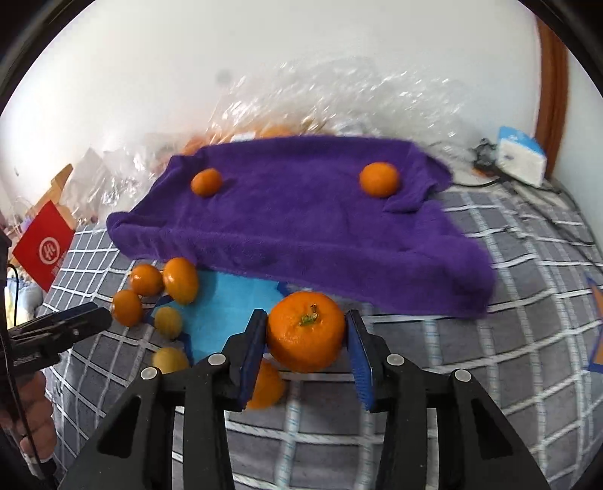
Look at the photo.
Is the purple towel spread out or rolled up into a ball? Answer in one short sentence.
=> The purple towel is spread out.
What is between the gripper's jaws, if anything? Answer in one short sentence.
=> A round orange citrus fruit with a bit of green stem is between the jaws.
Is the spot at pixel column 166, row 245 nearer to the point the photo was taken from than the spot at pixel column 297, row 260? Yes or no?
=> no
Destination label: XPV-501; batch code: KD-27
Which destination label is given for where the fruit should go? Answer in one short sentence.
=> The destination label is XPV-501.
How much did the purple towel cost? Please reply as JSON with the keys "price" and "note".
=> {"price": null, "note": "The photo can't tell us what the purple towel cost."}
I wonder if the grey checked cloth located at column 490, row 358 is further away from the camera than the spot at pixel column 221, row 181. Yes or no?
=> no
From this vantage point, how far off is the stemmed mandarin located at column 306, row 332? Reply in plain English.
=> Its depth is about 9.4 cm.
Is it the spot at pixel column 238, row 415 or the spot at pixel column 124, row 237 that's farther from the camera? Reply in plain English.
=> The spot at pixel column 124, row 237 is the more distant one.
